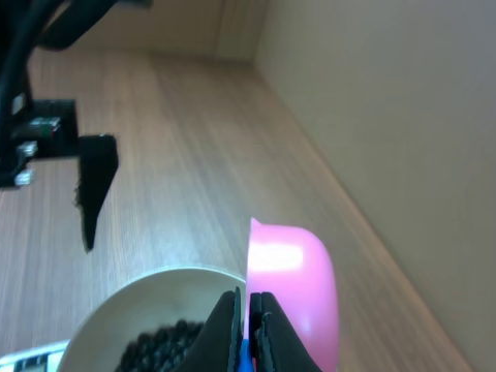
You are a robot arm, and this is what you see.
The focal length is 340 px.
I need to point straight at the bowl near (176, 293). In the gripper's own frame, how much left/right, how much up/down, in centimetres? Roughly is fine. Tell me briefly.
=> Move the gripper 6 cm left and 13 cm down.
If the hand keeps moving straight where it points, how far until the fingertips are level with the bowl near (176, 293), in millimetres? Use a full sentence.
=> The bowl near (176, 293) lies ahead of the gripper tips, along the gripper axis, by 150 mm.
